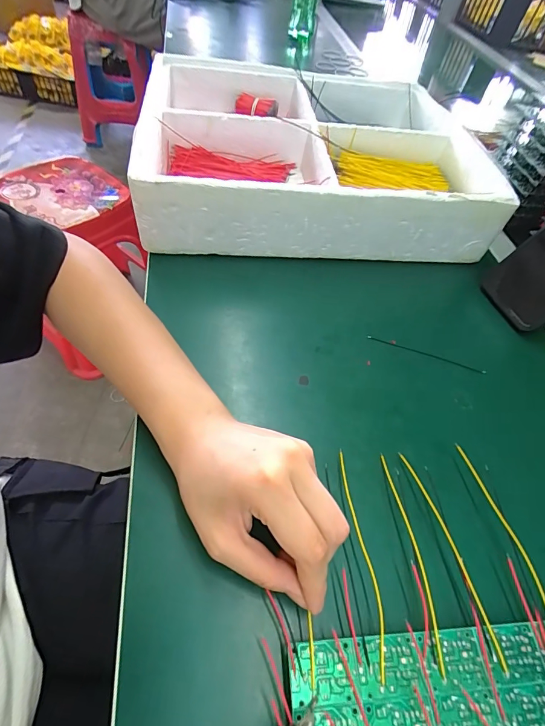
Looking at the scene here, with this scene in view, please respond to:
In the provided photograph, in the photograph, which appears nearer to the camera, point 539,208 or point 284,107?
point 539,208

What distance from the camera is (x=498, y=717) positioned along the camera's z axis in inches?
7.47

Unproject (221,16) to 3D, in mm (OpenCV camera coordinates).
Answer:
(-146, -988, 1080)

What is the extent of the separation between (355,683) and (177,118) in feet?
1.747

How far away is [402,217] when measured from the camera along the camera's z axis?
1.229ft

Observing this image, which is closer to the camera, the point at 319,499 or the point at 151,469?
the point at 319,499

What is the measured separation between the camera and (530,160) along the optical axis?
449 mm

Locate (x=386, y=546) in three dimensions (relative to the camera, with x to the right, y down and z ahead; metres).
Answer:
(0.075, 0.121, 0.248)

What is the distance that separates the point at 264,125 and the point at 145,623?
0.480 meters

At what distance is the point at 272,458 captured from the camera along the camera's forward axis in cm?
19.3

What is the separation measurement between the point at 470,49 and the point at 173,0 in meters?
0.950

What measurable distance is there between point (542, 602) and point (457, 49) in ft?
4.632

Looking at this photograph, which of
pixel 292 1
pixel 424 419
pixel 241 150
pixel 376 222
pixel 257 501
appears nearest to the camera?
pixel 257 501

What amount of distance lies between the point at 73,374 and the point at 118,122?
1.460 meters

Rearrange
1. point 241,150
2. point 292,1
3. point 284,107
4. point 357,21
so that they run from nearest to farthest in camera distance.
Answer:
1. point 241,150
2. point 284,107
3. point 292,1
4. point 357,21

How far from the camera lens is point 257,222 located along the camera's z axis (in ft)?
1.201

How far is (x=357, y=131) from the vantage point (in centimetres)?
44.9

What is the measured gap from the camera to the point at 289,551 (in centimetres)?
18.4

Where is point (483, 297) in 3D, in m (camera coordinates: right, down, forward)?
(0.227, -0.071, 0.408)

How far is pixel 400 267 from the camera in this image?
0.423 m

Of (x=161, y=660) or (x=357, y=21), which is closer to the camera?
(x=161, y=660)

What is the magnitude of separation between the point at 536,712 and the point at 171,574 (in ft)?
0.666

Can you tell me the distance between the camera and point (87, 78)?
2011mm
